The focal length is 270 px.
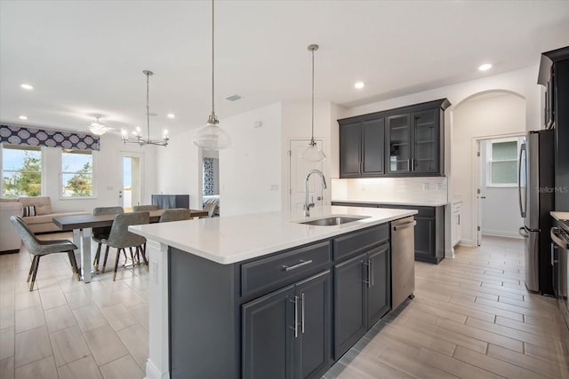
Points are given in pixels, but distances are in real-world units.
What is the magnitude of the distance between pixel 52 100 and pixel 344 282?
5908 mm

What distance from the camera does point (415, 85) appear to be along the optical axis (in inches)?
163

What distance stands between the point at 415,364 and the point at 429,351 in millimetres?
203

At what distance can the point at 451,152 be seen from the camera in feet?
13.7

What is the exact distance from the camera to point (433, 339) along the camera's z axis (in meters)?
2.01

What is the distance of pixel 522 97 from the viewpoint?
141 inches

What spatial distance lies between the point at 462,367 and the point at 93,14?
399cm

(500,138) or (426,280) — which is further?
(500,138)

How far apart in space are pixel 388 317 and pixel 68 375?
2361mm

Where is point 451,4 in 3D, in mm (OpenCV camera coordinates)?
(1431, -1587, 2283)

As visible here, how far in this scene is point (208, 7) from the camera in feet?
7.55

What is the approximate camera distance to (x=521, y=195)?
10.2 ft

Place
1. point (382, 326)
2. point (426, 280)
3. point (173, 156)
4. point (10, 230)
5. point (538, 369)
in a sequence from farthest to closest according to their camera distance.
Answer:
point (173, 156), point (10, 230), point (426, 280), point (382, 326), point (538, 369)

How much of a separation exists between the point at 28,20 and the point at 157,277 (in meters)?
2.80

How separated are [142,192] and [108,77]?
5636 mm

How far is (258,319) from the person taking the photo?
1183 mm

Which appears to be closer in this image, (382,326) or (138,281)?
(382,326)

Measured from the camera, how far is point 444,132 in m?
4.14

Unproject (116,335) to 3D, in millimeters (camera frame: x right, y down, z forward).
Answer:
(-1317, 1147, 2080)

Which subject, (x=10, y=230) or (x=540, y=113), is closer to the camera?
(x=540, y=113)

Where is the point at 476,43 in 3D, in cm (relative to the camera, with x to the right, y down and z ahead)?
(211, -160, 292)

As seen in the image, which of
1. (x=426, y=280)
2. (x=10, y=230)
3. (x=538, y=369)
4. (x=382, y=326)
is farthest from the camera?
(x=10, y=230)

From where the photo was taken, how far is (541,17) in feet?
8.04
